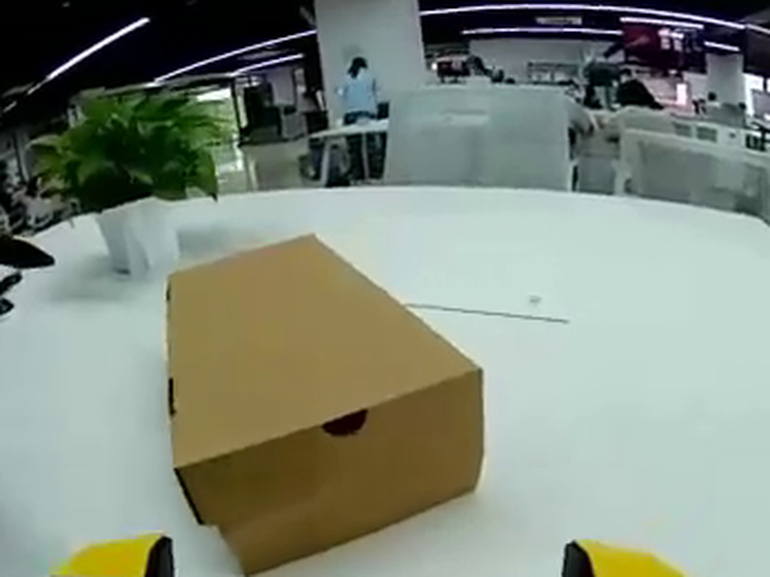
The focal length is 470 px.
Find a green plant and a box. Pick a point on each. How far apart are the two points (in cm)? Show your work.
Green plant: at (134, 147), depth ≈ 66.5 cm
Box: at (327, 416), depth ≈ 21.4 cm
Offset in the image plane ≈ 48.7 cm
Depth offset = 66.5 − 21.4 = 45.1 cm
Distance = √(offset in the image plane² + depth offset²) = √(48.7² + 45.1²) = 66.4 cm
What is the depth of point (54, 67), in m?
4.113
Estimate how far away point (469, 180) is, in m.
1.059
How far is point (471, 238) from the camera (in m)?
0.687
